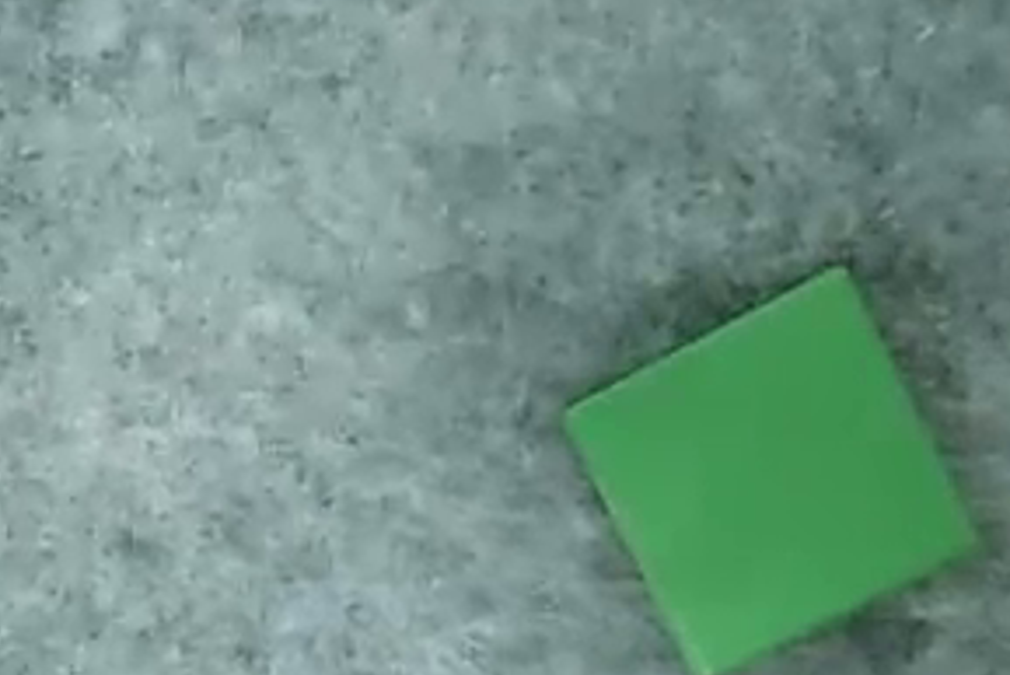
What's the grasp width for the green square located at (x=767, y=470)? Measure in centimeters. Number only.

3.6

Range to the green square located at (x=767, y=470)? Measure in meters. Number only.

0.179

